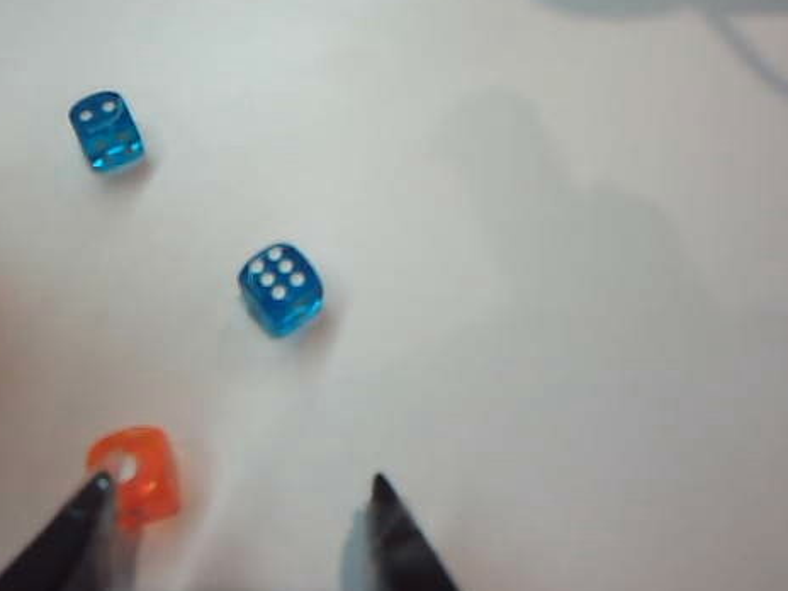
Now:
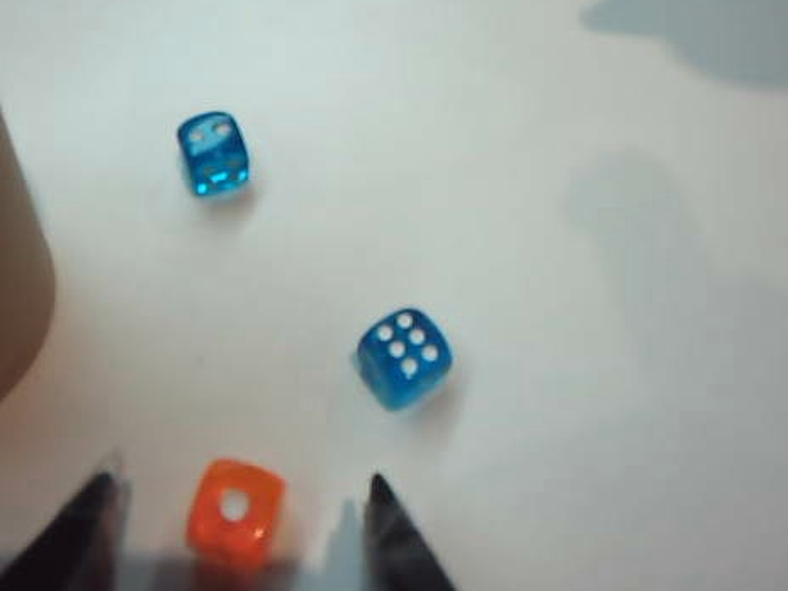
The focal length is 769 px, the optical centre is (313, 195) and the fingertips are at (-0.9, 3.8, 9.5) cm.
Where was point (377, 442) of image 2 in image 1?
[264, 368]
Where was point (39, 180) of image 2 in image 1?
out of view
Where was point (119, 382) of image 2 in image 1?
[28, 345]
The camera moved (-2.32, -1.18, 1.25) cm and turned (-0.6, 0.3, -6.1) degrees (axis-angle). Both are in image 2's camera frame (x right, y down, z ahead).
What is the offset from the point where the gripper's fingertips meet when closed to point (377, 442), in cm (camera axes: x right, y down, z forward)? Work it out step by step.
In image 1: (264, 368)
Lens distortion: small
With the camera's turn undone = (264, 368) rotated by (0.6, -0.3, 6.1) degrees = (242, 353)
Parallax in x = 242 − 377 = -135 px
Pixels from centre = 242 − 313 = -71 px
Depth = (focal length × move right − pixels from centre × move ahead) ÷ parallax = (769 × (-2.32) − (-71) × 1.25) ÷ (-135) = (-1784.08 − (-88.75)) ÷ (-135) = -1695.33 ÷ (-135) = 12.6 cm
Right of the camera = (x − centre x) × depth ÷ focal length = (377 − 313) × 12.6 ÷ 769 = 1.0 cm
Down from the camera = (y − centre y) × depth ÷ focal length = (442 − 195) × 12.6 ÷ 769 = 4.0 cm
From the fingertips = (right, down, depth) − fingertips = (1.0, 4.0, 12.6) − (-0.9, 3.8, 9.5) = (1.9, 0.2, 3.1) cm
Between the fingers? no
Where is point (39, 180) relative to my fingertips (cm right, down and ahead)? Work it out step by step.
In image 1: out of view, so can't triangulate
Estimated depth ≈ 15.2 cm
Right of the camera = (x − centre x) × depth ÷ focal length = (39 − 313) × 15.2 ÷ 769 = -5.4 cm
Down from the camera = (y − centre y) × depth ÷ focal length = (180 − 195) × 15.2 ÷ 769 = -0.3 cm
From the fingertips = (right, down, depth) − fingertips = (-5.4, -0.3, 15.2) − (-0.9, 3.8, 9.5) = (-4.5, -4.1, 5.7) cm
Between the fingers? no
